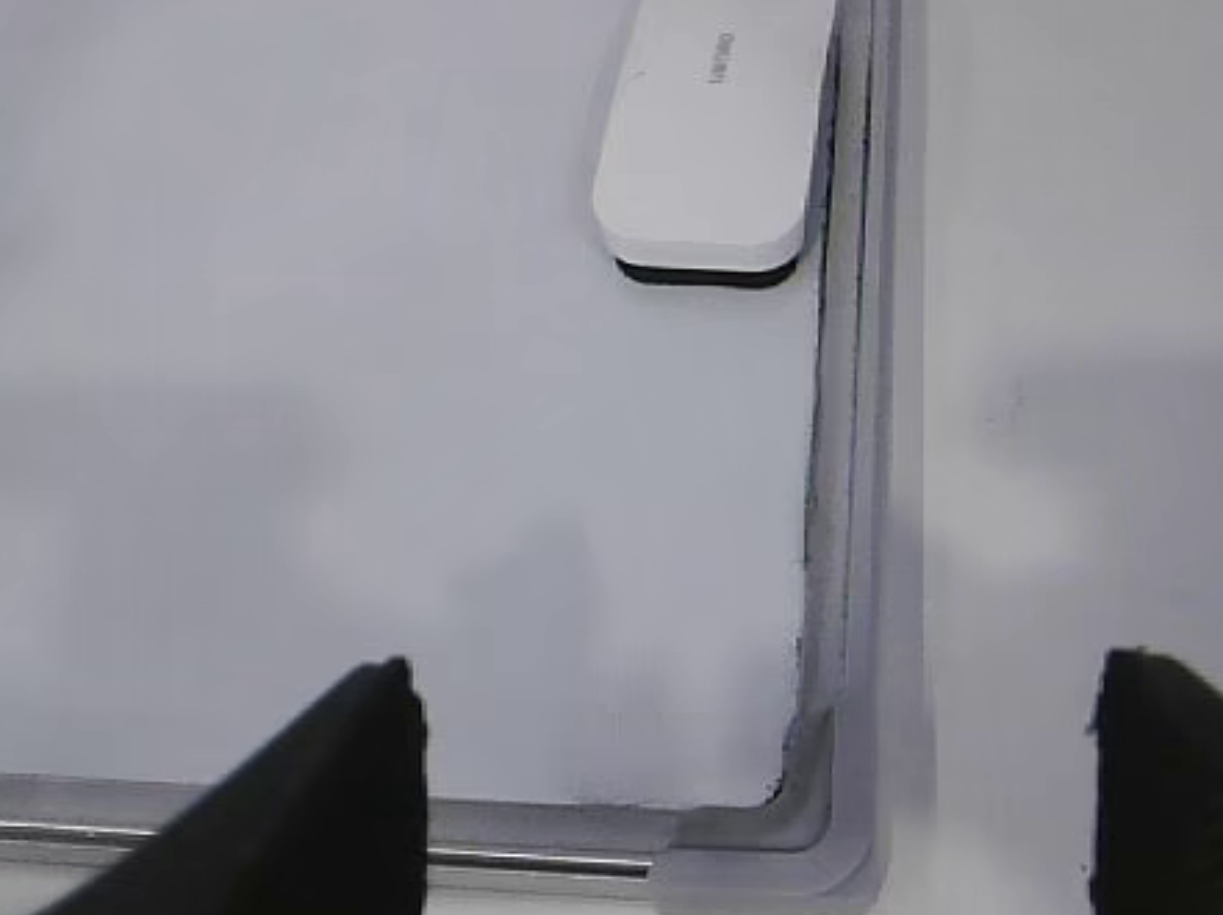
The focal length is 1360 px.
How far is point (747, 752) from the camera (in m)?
0.311
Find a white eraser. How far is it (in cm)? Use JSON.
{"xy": [714, 126], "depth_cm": 39.3}
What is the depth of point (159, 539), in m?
0.355
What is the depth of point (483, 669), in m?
0.328
